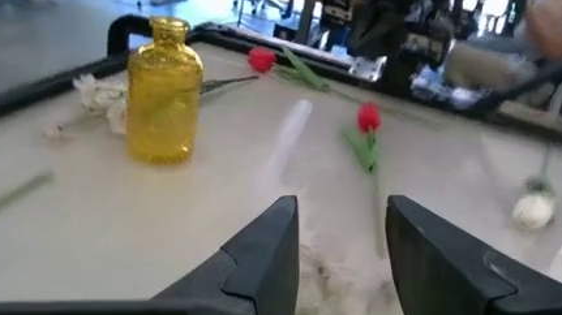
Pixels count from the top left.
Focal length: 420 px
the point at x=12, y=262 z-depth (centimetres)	28
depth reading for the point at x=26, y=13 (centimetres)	331
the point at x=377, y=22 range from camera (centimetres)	53
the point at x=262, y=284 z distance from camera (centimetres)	6
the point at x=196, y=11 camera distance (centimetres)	409
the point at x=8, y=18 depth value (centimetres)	313
